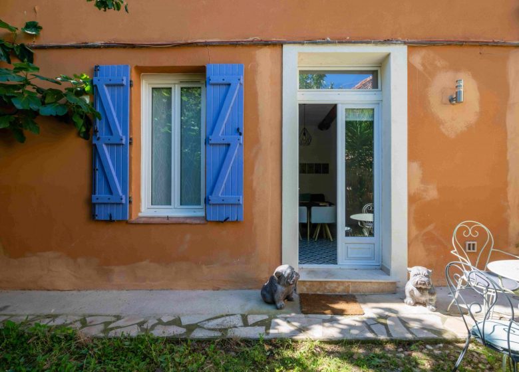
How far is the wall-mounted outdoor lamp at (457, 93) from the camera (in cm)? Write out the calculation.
Edge pixels: (456, 79), (456, 103)
Actual size ~ 27.9 cm
Size in pixels = 103 - 79 = 24 px
Focal length ~ 310 px
Depth = focal length * actual size / size in pixels = 310 * 27.9 / 24 = 360.4 cm
